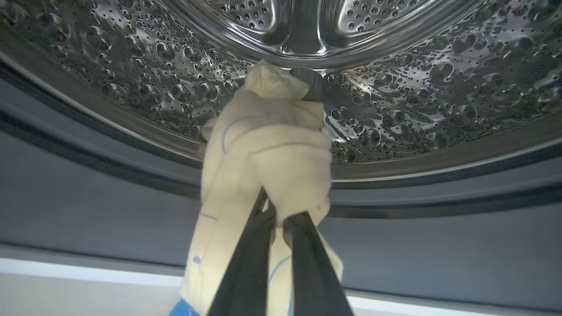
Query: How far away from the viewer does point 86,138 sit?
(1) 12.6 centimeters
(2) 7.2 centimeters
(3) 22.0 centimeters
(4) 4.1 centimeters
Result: 1
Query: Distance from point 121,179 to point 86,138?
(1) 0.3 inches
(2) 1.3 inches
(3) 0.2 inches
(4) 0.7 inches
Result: 2
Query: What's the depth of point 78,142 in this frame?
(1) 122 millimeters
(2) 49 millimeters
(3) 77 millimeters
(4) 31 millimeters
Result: 1
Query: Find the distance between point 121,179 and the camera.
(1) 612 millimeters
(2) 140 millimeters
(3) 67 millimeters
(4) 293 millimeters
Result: 2
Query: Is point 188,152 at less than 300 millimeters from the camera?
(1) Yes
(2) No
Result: 1
